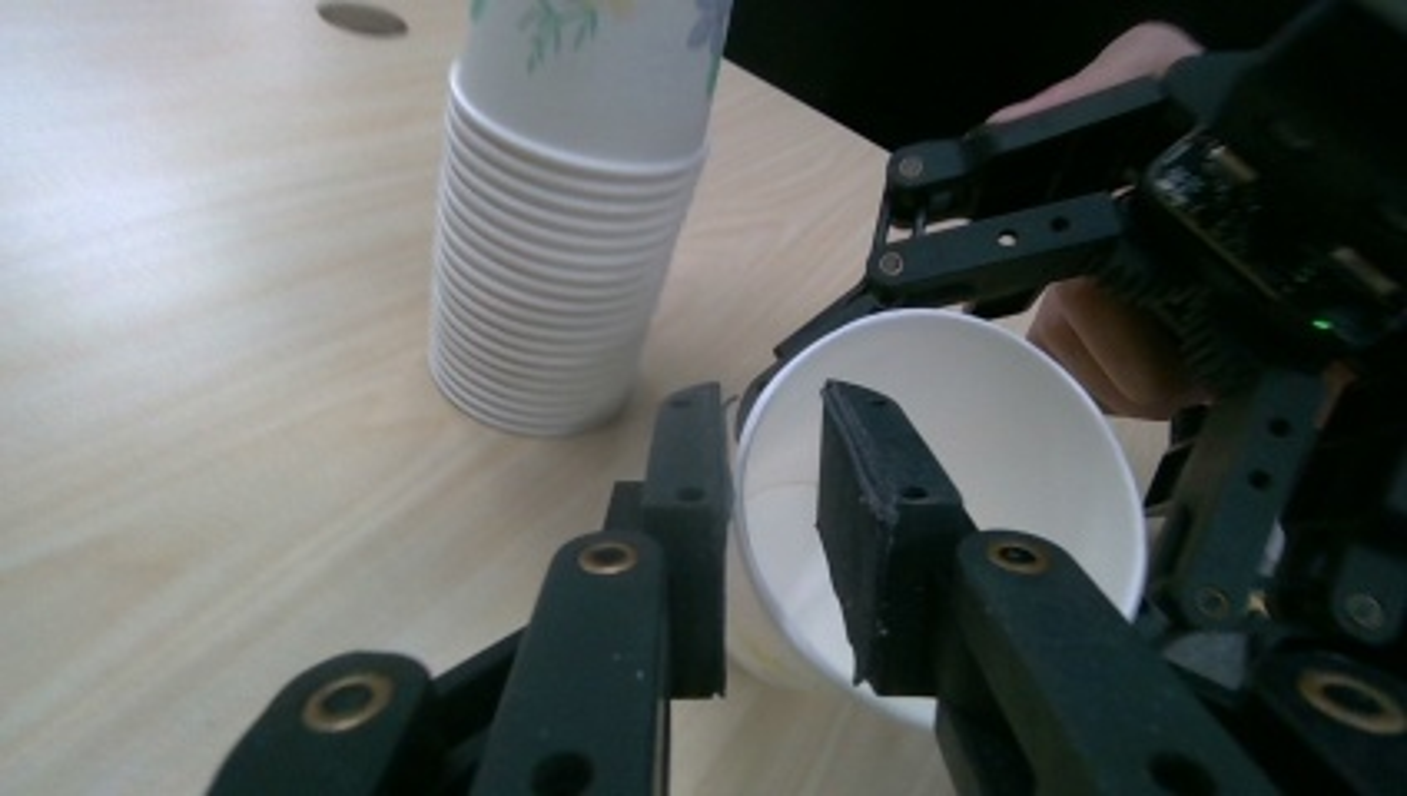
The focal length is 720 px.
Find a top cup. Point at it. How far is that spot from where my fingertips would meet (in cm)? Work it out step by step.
Where the fingertips would meet: at (765, 446), depth ~ 11.4 cm
Top cup: at (589, 74), depth ~ 16.5 cm
Ahead = object depth - fingertip depth = 16.5 - 11.4 = 5.1 cm
Right of the fingertips ~ -3.6 cm
Down from the fingertips ~ -8.2 cm
Straight-line distance = sqrt(ahead**2 + right**2 + down**2) = sqrt(5.1**2 + (-3.6)**2 + (-8.2)**2) = 10.3 cm
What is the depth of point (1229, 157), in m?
0.140
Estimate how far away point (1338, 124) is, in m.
0.129
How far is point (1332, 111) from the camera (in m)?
0.129
